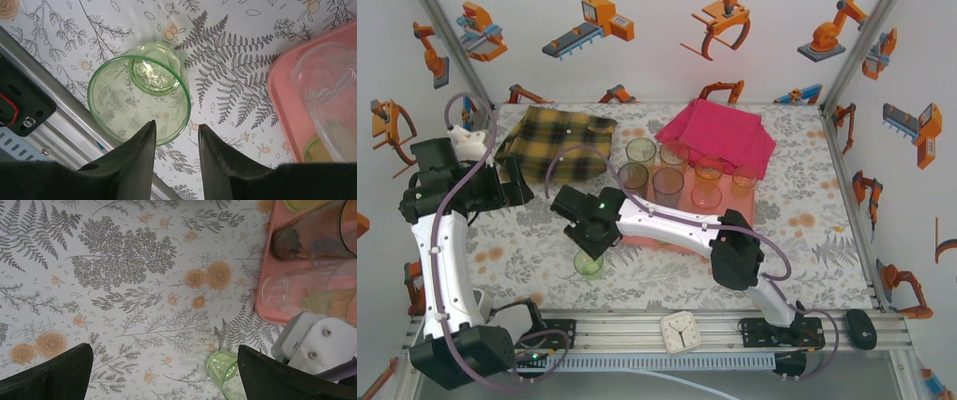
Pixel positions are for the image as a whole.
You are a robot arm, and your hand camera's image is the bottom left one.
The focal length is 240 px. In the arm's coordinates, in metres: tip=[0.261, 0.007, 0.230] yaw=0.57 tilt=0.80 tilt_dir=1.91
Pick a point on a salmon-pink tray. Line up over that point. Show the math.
Salmon-pink tray: at (265, 311)
Where the gripper would land: (133, 317)
Gap right in the picture ≈ 0.230 m
Gap up in the picture ≈ 0.005 m
Picture right, in the arm's axes = (cos(yaw), sin(yaw)) = (cos(0.57), sin(0.57)) = (0.842, 0.540)
Picture up, in the arm's axes = (-sin(yaw), cos(yaw)) = (-0.540, 0.842)
Move = gap right × picture right + gap up × picture up = 0.230 × (0.842, 0.540) + 0.005 × (-0.540, 0.842) = (0.191, 0.128) m
New position = tip + move = (0.261, 0.007) + (0.191, 0.128) = (0.452, 0.135) m
Distance to move = √(0.191² + 0.128²) = 0.230 m
Lined up before moving (within 0.02 m)? 0.230 ≥ 0.02, so no
